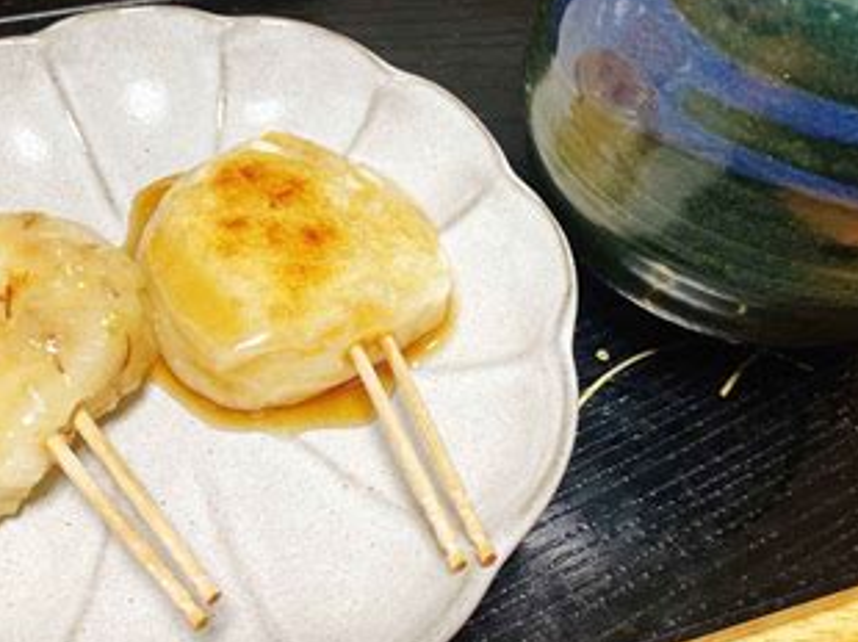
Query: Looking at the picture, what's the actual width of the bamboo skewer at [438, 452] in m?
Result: 0.003 m.
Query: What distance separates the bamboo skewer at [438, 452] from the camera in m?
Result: 0.293 m.
